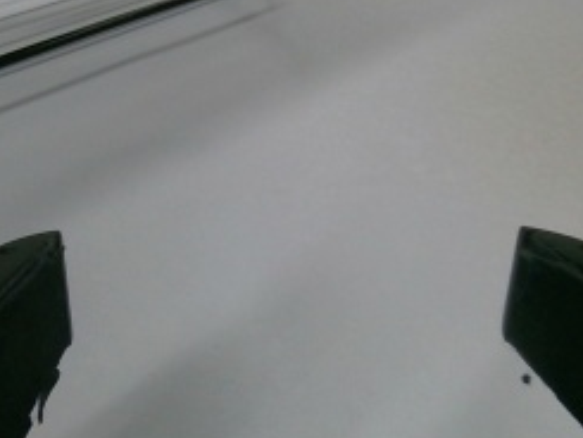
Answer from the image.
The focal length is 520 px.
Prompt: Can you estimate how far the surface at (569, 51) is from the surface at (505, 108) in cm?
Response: Close to 7.3 centimetres.

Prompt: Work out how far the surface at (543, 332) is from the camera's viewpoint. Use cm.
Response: 8.8 centimetres from the camera.

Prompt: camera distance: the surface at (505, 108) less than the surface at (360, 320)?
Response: No.

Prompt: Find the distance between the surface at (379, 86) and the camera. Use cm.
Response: 23.8 centimetres or so.

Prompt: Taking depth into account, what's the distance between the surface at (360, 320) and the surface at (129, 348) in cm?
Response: Looks like 7.0 centimetres.

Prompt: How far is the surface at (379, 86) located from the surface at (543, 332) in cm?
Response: Just about 16.9 centimetres.

